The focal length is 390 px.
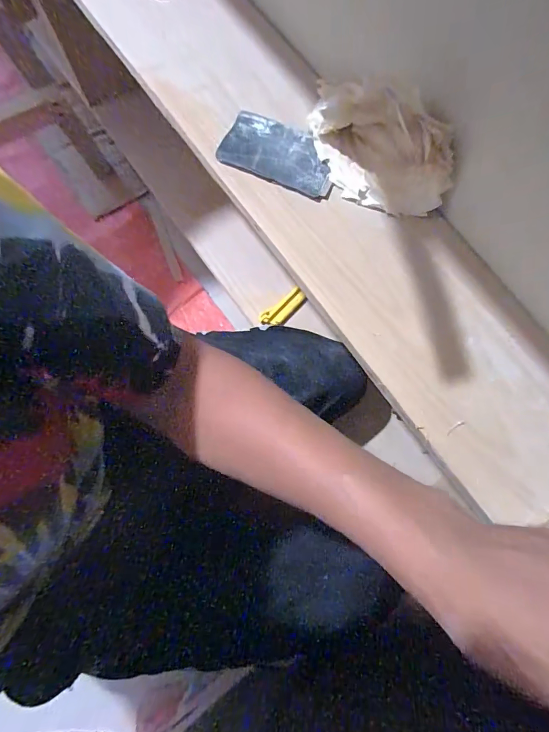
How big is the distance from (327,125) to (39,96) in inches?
23.56

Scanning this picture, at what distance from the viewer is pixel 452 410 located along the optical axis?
33.2 cm

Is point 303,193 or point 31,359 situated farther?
point 303,193

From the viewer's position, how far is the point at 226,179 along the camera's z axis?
40.4cm

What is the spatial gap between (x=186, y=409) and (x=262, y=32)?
456 millimetres

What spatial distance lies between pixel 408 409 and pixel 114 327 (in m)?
0.239

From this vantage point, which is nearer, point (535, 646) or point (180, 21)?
point (535, 646)

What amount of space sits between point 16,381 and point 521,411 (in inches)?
14.98

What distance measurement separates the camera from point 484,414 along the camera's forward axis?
0.329 metres

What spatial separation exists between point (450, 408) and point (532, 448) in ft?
0.249

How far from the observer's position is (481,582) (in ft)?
0.537

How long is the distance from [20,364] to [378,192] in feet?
1.101

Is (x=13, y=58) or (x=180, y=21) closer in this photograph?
(x=180, y=21)

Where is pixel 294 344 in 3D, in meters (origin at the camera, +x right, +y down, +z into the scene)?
(0.034, -0.030, 0.571)

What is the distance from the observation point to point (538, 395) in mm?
332

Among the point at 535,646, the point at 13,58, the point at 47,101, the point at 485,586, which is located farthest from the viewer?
the point at 47,101

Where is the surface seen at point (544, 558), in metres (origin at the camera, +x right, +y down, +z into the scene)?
(0.115, 0.081, 0.154)

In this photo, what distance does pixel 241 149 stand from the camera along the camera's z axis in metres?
0.405

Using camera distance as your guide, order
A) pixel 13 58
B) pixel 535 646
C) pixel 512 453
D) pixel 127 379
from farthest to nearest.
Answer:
pixel 13 58, pixel 512 453, pixel 127 379, pixel 535 646

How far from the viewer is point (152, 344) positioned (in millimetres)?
266

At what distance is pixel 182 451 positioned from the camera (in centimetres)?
28.8

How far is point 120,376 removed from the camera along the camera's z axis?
0.876ft

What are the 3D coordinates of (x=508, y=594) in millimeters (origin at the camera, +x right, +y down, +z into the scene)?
(99, 96, 155)
